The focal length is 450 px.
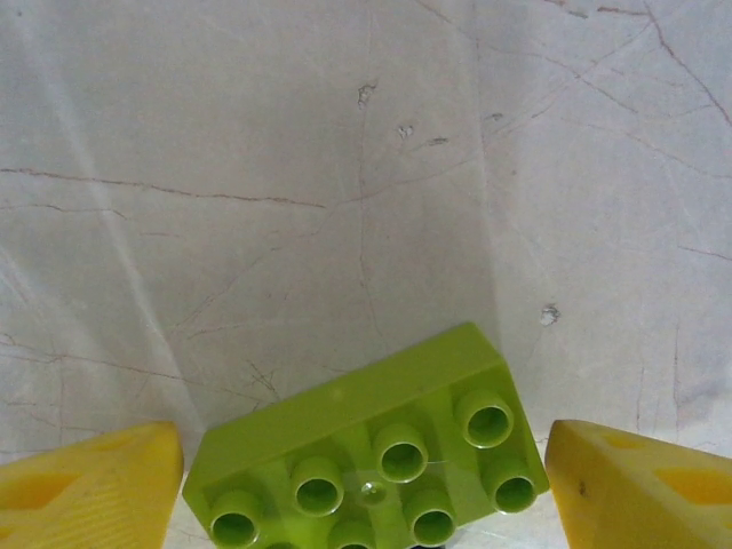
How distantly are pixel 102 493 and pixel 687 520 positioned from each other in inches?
3.19

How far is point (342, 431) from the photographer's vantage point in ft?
0.265

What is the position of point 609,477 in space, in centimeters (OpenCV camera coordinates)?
(4.0, 3.3, 7.2)

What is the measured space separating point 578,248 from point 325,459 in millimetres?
67

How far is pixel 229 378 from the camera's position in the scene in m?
0.095

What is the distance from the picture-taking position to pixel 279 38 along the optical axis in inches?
3.11

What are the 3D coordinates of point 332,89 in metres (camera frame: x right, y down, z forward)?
(-0.005, -0.034, 0.082)

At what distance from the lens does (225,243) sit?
8.8 centimetres

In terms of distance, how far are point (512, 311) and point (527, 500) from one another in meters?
0.037

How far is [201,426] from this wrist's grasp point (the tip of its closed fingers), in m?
0.036

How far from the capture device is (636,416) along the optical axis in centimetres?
10.7

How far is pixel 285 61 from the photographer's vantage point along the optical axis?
8.0cm

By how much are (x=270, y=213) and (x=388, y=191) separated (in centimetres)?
2.3

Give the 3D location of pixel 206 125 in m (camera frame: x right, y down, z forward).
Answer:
(-0.028, -0.028, 0.082)

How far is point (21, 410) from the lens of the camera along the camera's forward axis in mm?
93

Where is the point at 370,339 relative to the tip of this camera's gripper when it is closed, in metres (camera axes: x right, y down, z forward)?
(0.001, -0.022, 0.003)

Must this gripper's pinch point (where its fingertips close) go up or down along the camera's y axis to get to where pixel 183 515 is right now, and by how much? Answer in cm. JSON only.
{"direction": "down", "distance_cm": 2.0}

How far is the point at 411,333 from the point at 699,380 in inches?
2.82

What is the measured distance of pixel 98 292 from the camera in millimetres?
88

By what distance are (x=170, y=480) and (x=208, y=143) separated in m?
0.067

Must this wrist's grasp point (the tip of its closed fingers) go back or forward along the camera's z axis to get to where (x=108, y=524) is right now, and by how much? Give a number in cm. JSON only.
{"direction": "back", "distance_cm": 2.5}

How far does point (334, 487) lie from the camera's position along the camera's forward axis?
0.265 ft
